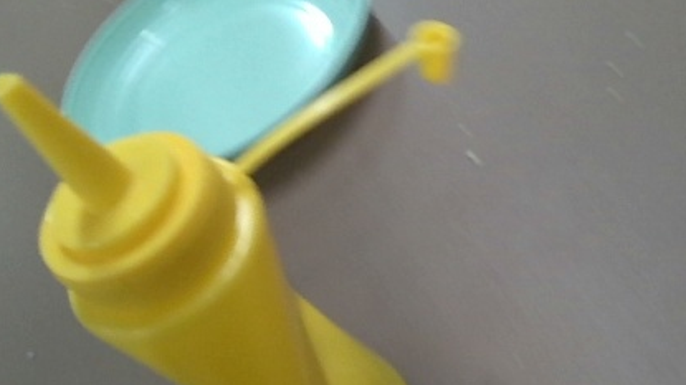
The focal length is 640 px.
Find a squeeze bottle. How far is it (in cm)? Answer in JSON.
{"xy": [154, 235], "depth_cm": 12.9}
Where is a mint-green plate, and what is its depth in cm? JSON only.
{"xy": [253, 22], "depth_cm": 40.5}
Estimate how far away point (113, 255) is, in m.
0.127
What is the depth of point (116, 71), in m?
0.416
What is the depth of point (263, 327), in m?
0.153
